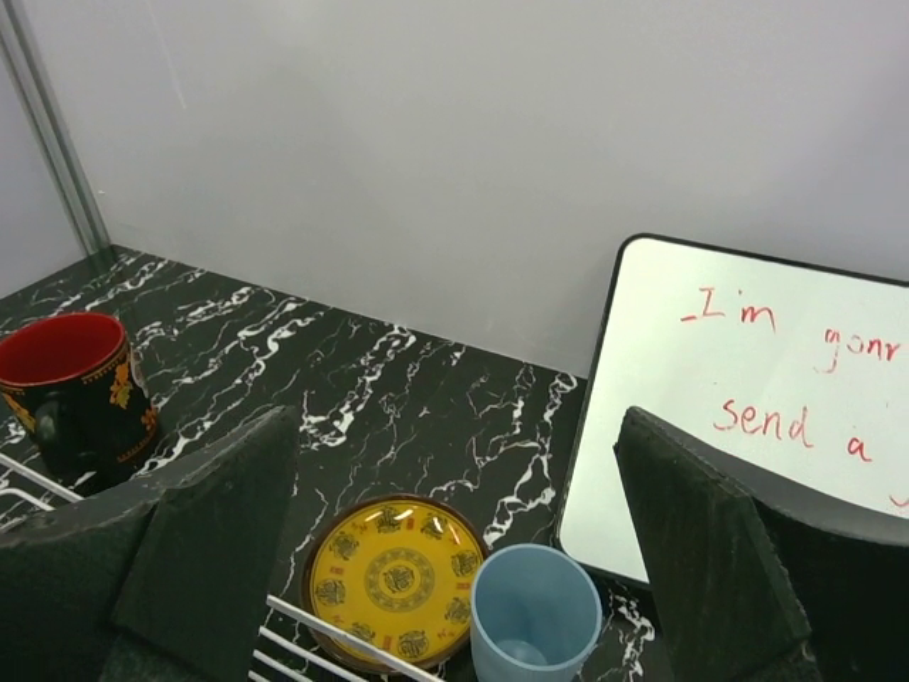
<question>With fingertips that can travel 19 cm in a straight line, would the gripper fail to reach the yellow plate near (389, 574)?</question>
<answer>Yes</answer>
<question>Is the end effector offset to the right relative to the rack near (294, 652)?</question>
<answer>Yes</answer>
